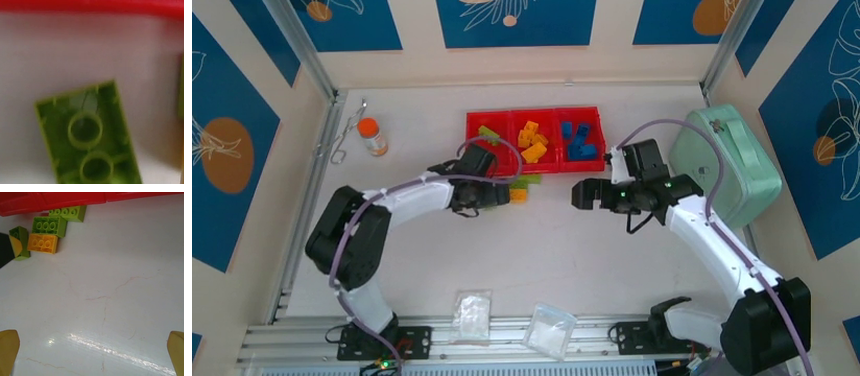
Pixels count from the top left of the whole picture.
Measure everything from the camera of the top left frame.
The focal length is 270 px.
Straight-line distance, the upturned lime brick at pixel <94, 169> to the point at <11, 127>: 4.0 cm.
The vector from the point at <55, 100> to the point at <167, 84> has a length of 5.8 cm.
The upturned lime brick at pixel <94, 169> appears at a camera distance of 10.5 cm.
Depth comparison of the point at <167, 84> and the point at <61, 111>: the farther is the point at <167, 84>.
